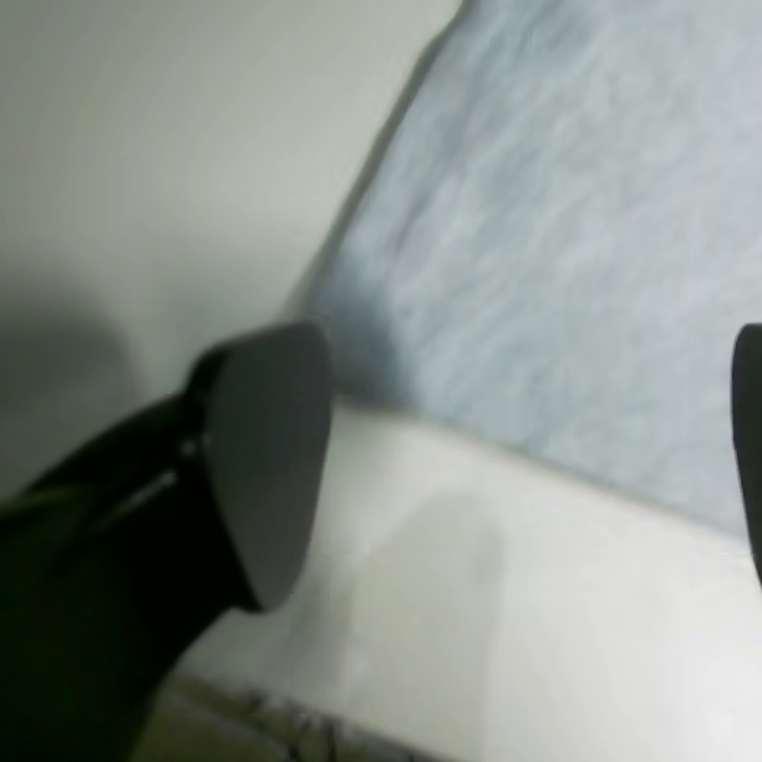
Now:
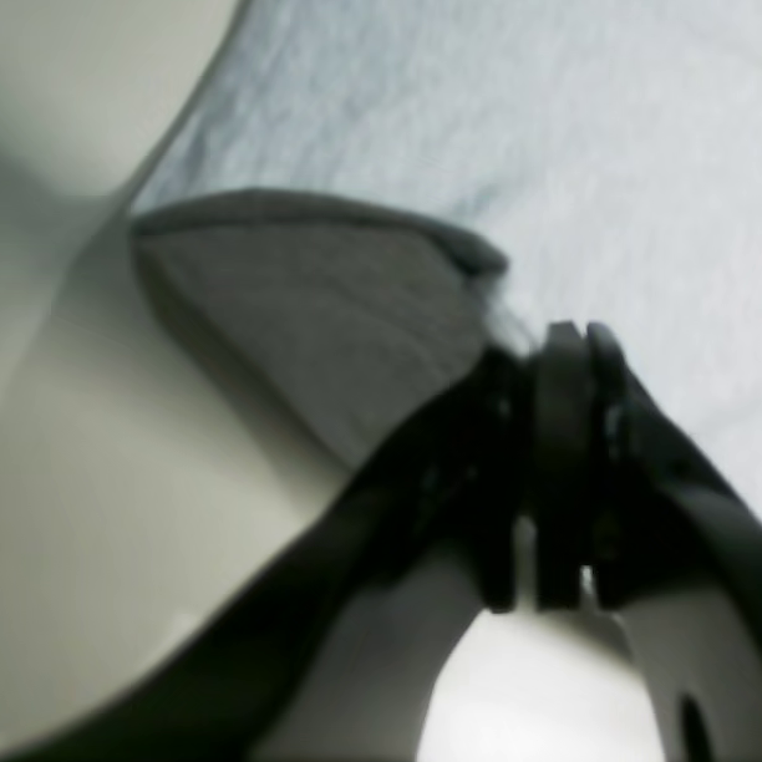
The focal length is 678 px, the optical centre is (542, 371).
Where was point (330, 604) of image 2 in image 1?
on the gripper
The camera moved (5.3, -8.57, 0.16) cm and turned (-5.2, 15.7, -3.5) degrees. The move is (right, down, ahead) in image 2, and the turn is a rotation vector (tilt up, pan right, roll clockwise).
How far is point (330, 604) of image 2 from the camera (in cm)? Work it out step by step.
Match in image 1: it moves with the camera, so can't triangulate
Depth by eye ≈ 6.2 cm
